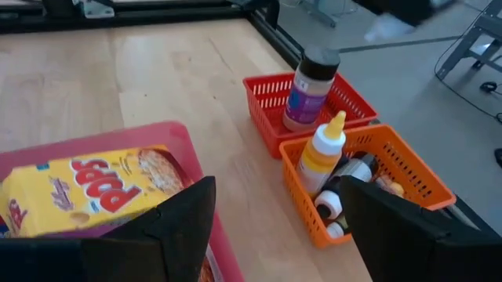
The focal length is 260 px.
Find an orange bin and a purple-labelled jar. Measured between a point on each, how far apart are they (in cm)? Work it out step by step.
Orange bin: at (405, 155), depth ≈ 29.3 cm
Purple-labelled jar: at (310, 87), depth ≈ 30.0 cm
Difference across the image ≈ 13.5 cm
Depth difference = 30.0 - 29.3 = 0.7 cm
Total distance = sqrt(difference across the image^2 + depth difference^2) = sqrt(13.5^2 + 0.7^2) = 13.5 cm
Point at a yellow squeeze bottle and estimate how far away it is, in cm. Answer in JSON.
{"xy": [321, 153], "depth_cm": 23.1}
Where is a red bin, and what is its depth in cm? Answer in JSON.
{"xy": [271, 97], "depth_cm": 37.1}
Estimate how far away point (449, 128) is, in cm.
177.2
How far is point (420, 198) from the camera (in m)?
0.278
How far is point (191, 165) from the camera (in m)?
0.242
